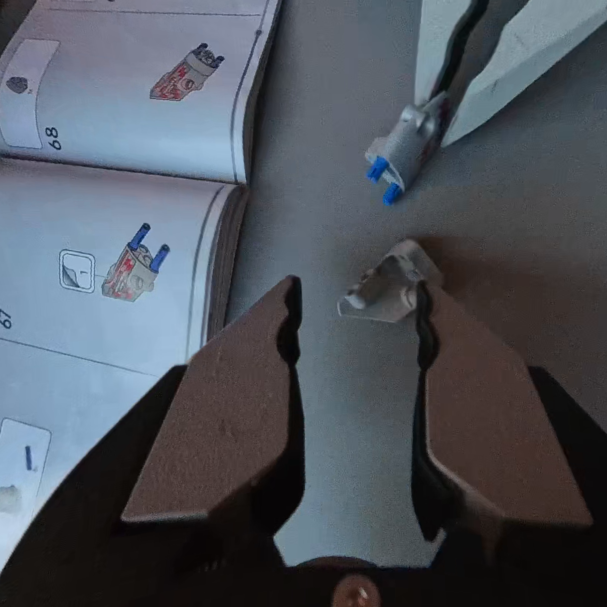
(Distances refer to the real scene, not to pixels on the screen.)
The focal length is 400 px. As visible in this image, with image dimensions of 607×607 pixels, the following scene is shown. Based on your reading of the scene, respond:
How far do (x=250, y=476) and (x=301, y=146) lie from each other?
15.3 centimetres

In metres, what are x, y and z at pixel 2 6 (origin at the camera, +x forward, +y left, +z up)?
(0.241, 0.151, 0.152)

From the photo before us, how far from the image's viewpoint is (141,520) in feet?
0.21

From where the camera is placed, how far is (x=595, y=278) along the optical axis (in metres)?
0.14

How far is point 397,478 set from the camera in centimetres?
15.5

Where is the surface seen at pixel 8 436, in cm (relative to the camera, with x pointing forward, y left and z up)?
(20.1, 12.9, -6.1)

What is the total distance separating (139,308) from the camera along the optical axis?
0.582 ft

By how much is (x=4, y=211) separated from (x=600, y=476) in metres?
0.23

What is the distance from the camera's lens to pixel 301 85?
18.9cm

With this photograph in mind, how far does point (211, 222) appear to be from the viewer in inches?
6.64

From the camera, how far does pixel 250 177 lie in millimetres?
189

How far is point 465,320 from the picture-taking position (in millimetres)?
103

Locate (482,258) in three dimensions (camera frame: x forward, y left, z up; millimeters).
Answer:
(157, -74, 18)

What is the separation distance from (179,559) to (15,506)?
182mm

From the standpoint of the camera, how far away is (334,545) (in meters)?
0.16
